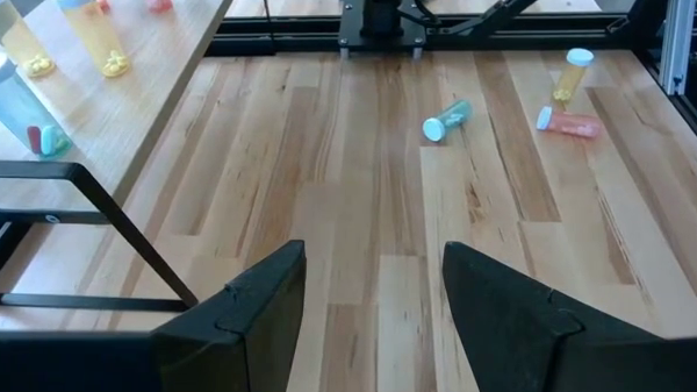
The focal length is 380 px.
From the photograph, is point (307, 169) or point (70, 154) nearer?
point (70, 154)

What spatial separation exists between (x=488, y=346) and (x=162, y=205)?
38.3cm

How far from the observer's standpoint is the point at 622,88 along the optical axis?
0.472m

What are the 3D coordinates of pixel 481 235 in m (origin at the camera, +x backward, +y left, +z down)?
(-0.351, -0.124, 0.037)

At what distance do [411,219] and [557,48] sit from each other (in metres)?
0.368

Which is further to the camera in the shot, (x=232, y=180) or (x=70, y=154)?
(x=232, y=180)

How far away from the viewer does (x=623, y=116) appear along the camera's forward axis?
0.440 m

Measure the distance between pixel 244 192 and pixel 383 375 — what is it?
225 millimetres

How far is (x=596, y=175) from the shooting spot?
38.8 cm

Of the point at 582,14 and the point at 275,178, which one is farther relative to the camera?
the point at 582,14

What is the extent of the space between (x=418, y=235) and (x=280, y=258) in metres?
0.278

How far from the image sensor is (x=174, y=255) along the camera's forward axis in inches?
13.89

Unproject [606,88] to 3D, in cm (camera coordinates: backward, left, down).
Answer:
(-47.4, -32.8, -13.6)

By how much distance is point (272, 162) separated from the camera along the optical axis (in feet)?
1.385

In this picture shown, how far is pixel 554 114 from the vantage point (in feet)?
1.392

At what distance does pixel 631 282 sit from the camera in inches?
12.42

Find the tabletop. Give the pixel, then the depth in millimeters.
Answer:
[368,191], 389 millimeters

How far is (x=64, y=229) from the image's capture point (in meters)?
0.377
